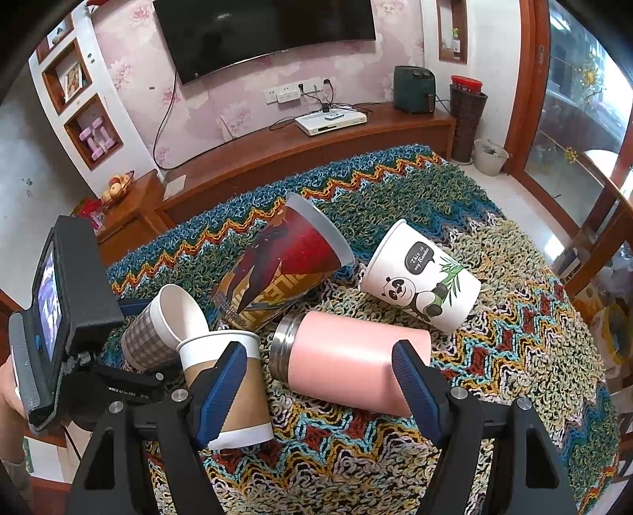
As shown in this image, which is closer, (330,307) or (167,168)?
(330,307)

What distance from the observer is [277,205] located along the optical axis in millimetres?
326

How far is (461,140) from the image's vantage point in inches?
47.31

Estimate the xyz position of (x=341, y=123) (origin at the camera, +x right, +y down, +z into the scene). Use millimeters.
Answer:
(104, -764, 1021)

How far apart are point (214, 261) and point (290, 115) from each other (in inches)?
51.38

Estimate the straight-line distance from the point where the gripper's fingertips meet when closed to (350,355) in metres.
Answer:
0.025

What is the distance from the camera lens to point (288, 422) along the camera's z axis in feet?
0.575

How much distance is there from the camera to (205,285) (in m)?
0.269

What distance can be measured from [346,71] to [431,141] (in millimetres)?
650

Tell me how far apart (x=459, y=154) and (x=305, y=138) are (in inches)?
41.68

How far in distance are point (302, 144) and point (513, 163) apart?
1462 millimetres

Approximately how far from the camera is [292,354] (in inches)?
5.90

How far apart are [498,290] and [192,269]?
363 millimetres

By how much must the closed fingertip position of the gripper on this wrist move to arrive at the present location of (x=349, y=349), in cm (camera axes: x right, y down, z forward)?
(1.7, 0.6, 1.7)

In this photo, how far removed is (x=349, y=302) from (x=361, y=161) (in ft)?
0.801

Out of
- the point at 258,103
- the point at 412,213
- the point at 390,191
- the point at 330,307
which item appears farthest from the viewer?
the point at 258,103

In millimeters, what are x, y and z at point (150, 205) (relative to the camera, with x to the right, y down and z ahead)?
(-796, -347, 909)

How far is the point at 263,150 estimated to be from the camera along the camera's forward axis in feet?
3.393

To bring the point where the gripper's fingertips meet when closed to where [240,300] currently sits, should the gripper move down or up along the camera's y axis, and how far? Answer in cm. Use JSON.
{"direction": "up", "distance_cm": 2.0}

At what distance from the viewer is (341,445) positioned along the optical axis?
0.163 m

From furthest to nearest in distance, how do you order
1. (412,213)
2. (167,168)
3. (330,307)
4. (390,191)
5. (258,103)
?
(167,168) > (258,103) > (390,191) > (412,213) > (330,307)

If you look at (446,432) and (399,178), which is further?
(399,178)

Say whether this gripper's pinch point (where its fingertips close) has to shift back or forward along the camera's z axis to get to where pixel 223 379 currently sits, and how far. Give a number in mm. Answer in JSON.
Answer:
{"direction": "back", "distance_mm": 43}

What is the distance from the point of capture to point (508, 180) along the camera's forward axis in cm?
122.9

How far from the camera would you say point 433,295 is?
16.4 cm

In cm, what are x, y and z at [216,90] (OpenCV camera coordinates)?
(-54.8, -99.7, 91.6)

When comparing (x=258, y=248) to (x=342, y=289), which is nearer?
(x=258, y=248)
